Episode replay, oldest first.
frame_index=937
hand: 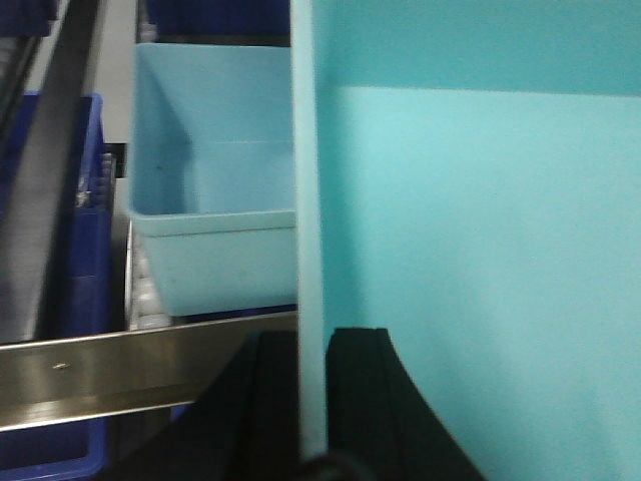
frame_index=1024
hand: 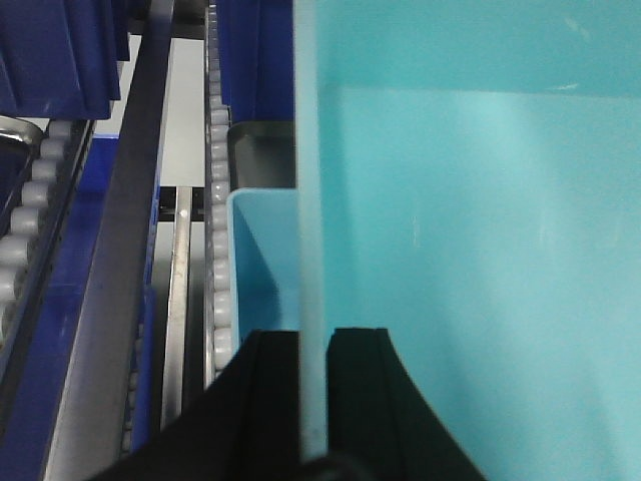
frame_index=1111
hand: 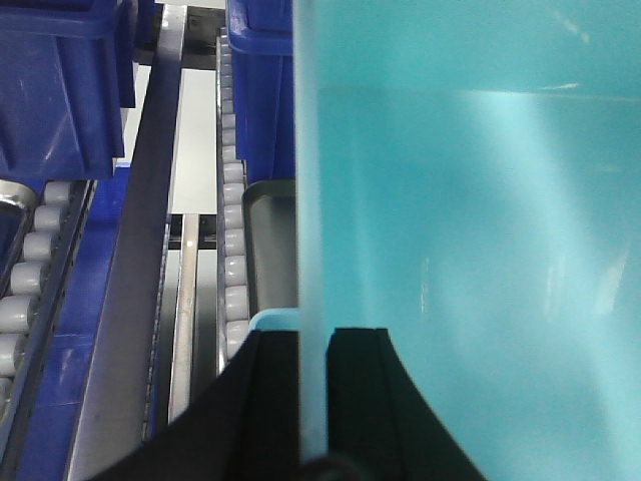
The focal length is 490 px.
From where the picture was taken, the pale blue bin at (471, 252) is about 21.5 cm away.
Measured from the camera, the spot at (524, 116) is 23.6 cm away.
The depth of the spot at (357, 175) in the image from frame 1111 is 22.6 cm.
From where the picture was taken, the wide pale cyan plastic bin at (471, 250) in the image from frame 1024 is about 20.8 cm away.
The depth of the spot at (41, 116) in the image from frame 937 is 48.9 cm.
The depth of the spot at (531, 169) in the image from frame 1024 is 21.5 cm.
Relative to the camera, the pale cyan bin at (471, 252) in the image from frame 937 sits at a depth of 18.1 cm.
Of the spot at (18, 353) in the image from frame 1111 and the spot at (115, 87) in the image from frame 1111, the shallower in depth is the spot at (18, 353) in the image from frame 1111.
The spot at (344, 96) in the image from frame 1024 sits 23.2 cm from the camera.
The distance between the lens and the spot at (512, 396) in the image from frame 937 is 16.6 cm.
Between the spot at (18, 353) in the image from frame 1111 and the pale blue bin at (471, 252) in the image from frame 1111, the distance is 33.7 cm.
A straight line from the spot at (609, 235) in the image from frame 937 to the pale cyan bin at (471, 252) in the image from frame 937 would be 7.7 cm long.
